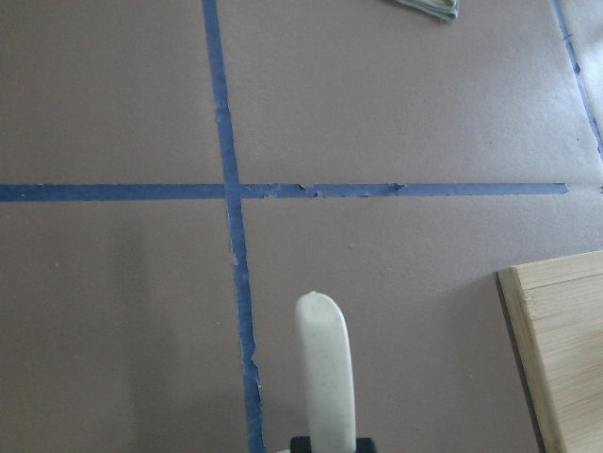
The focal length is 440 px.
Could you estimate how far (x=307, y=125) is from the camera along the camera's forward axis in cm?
31.1

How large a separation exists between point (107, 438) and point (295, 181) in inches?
7.16

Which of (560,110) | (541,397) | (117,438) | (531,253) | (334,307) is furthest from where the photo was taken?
(560,110)

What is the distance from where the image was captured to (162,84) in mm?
275

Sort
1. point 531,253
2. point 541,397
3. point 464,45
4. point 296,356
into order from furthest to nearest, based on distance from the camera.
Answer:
1. point 464,45
2. point 531,253
3. point 541,397
4. point 296,356

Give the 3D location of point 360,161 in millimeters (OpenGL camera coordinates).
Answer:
(43, 49, -322)

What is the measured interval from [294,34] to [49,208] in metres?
0.208

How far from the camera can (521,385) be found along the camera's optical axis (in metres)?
0.330

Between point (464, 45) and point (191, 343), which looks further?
point (464, 45)

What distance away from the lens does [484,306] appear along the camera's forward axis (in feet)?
1.101

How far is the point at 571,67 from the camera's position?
1.531ft

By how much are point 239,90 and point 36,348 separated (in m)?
0.194

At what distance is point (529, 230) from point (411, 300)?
0.477 feet

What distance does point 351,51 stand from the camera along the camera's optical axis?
345mm

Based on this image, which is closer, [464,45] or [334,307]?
[334,307]

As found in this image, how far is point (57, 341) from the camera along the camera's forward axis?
0.219 meters

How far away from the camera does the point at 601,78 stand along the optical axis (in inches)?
19.06

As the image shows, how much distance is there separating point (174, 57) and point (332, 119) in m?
0.115

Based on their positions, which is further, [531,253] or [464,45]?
[464,45]

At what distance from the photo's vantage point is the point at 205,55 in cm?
29.2

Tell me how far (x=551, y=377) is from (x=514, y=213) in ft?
0.439

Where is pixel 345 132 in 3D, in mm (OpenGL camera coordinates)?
(32, 71, -323)

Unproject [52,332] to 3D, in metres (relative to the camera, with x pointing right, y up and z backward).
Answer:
(-0.125, -0.052, -0.219)
